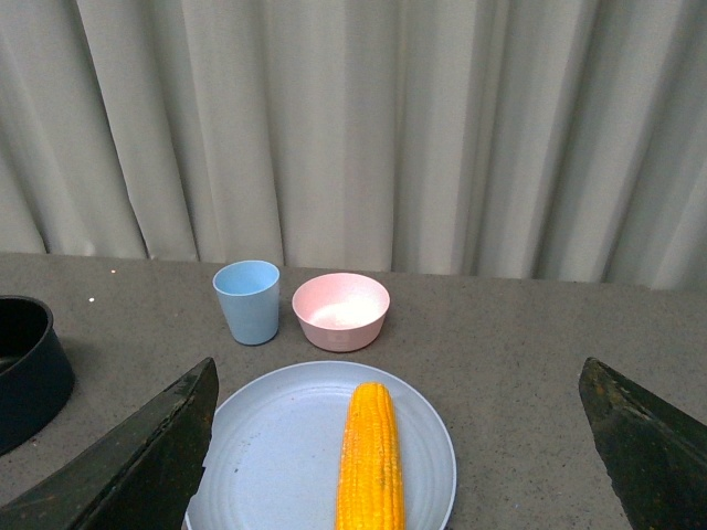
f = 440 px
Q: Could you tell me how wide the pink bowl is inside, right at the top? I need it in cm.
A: About 11.2 centimeters
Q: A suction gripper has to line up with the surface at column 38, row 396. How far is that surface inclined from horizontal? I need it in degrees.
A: About 84°
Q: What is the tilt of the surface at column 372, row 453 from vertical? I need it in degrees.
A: About 88°
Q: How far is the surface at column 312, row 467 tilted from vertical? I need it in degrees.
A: About 88°
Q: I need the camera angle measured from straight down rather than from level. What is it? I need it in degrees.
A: About 60°
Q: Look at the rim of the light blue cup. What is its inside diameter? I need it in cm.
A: About 7.0 centimeters
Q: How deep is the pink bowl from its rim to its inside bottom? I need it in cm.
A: About 4.5 centimeters
